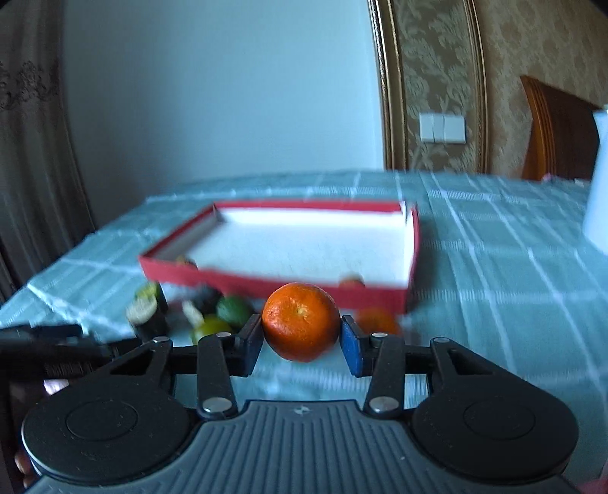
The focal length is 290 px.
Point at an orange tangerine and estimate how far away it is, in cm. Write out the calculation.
Position in the image: (300, 321)
Edges: (268, 343), (332, 299)
Size in pixels = sqrt((332 - 268)^2 + (343 - 299)^2) = 78 px
Physical size: about 3.6 cm
Distance from the camera = focal length * physical size / size in pixels = 290 * 3.6 / 78 = 13.4 cm
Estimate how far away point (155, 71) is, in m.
0.766
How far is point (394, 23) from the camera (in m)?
0.623
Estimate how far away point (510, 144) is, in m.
0.830
